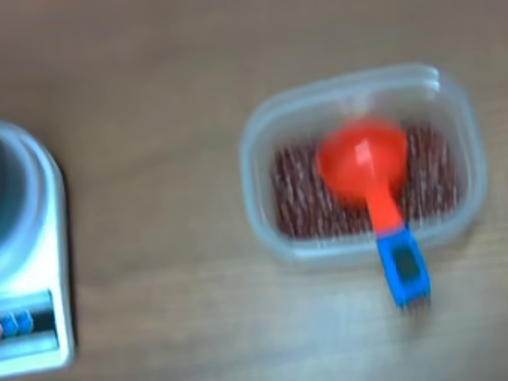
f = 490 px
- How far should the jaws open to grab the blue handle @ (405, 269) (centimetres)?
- Maybe 2.3 cm.
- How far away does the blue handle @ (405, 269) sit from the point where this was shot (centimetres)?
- 29.0 cm from the camera.
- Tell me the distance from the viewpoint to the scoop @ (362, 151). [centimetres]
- Its depth is about 35.1 cm.
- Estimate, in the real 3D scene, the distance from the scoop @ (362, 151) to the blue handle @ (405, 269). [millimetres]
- I get 105 mm.
